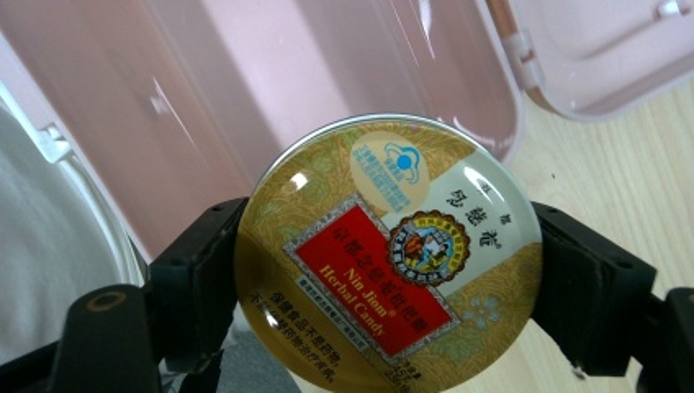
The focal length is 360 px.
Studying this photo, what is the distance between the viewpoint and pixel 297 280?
7.2 centimetres

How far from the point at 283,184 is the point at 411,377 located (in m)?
0.049

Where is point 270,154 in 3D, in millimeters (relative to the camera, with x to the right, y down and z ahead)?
(-55, -30, 258)

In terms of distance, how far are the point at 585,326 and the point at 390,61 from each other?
0.211m

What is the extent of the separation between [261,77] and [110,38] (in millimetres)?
102

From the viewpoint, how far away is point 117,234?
0.307 metres

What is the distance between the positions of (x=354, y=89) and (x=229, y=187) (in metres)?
0.115

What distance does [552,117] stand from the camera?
25.2 cm

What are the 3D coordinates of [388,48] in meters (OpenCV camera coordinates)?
(0.028, -0.099, 0.238)

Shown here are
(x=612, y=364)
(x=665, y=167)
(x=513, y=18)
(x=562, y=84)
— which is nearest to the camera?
(x=612, y=364)

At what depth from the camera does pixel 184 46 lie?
24.1 cm

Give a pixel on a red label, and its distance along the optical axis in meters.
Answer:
(382,254), 0.069 meters

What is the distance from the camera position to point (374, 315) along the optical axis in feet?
0.238

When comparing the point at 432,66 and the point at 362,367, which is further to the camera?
the point at 432,66

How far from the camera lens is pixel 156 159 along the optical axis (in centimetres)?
26.0

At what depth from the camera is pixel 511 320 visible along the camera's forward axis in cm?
7.3

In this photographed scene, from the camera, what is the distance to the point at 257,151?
258 millimetres

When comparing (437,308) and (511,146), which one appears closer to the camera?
(437,308)
